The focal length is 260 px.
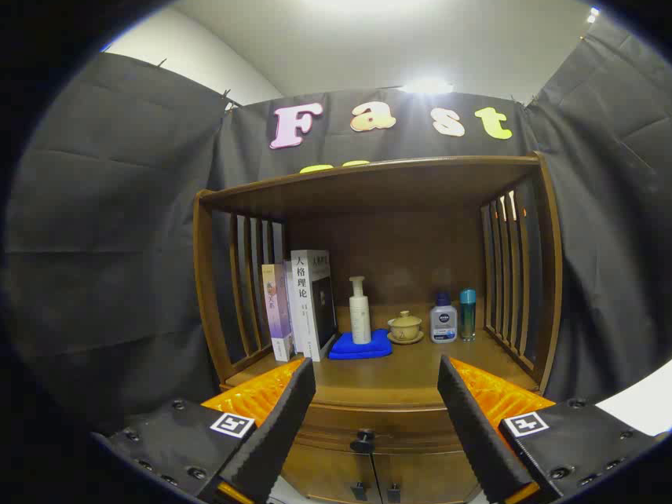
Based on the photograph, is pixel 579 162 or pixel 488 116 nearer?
pixel 579 162

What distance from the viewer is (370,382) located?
386 mm

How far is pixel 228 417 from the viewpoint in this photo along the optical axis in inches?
2.75

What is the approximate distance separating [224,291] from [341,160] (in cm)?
89.0

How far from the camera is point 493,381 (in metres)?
0.093

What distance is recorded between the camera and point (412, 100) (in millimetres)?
1221

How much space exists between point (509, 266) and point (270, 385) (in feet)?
1.513

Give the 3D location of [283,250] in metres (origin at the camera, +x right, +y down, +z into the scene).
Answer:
(-0.149, -0.005, 0.721)

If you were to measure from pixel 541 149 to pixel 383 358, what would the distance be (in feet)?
5.048

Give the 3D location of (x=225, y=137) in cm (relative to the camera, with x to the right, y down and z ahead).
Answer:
(-63.1, -70.6, 118.6)

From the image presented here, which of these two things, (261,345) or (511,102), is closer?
(261,345)

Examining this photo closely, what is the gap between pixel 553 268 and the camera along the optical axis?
0.246 meters

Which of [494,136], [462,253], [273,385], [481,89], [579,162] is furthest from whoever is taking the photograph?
[481,89]

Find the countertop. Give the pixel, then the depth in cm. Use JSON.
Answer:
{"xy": [391, 382], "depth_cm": 37.7}

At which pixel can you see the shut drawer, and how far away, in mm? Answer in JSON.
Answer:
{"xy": [375, 426], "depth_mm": 295}

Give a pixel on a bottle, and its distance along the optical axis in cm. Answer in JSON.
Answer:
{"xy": [443, 318], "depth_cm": 52.0}

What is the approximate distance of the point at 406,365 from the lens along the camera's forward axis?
44.0 cm

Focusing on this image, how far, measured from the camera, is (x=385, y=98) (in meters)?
1.241

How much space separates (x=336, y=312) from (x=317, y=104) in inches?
51.96

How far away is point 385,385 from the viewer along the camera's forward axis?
0.372 metres
